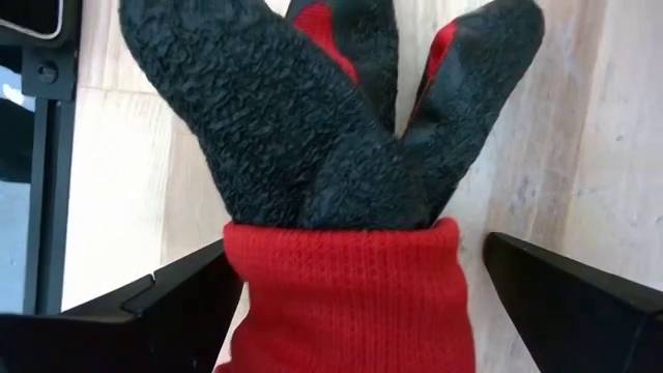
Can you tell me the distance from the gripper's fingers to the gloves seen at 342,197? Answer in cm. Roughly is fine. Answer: 5 cm.
